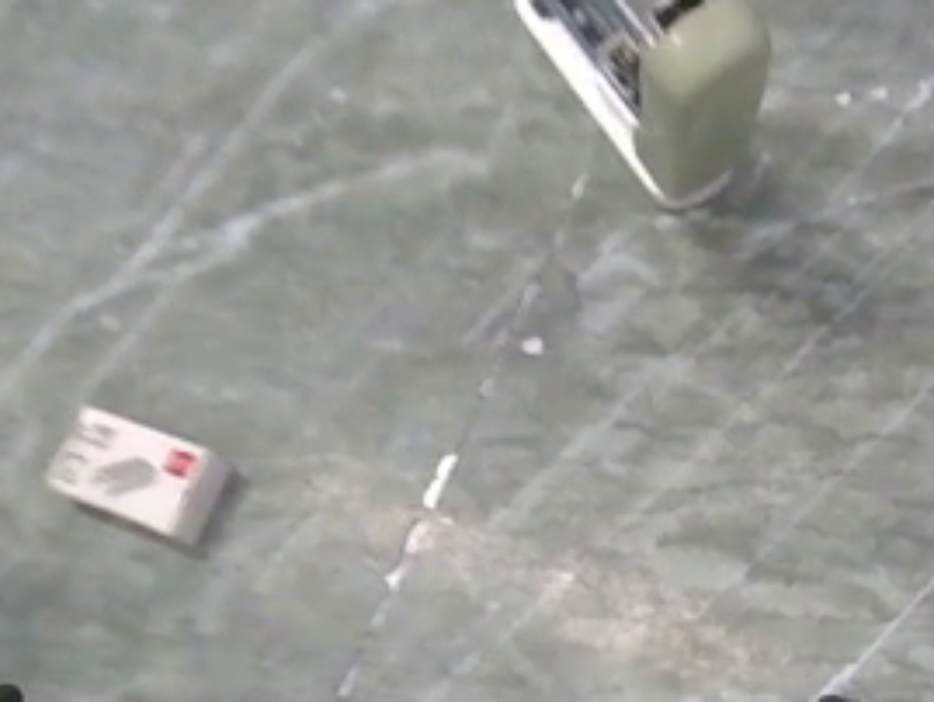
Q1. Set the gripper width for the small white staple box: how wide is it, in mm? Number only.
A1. 29

